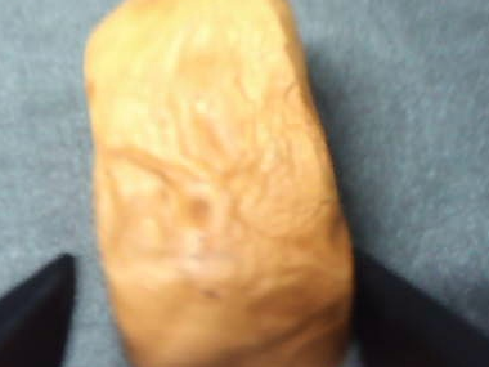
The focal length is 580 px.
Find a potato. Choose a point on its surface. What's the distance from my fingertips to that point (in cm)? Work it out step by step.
Where the fingertips would meet: at (214, 271), depth ≈ 12.3 cm
Potato: at (220, 238), depth ≈ 10.3 cm
Forward = object depth − fingertip depth = 10.3 − 12.3 = -2.0 cm
Right of the fingertips ≈ 0.1 cm
Down from the fingertips ≈ -1.1 cm
Distance = √(forward² + right² + down²) = √((-2.0)² + 0.1² + (-1.1)²) = 2.3 cm
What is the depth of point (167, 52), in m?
0.11
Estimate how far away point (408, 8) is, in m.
0.17
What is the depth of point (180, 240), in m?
0.10
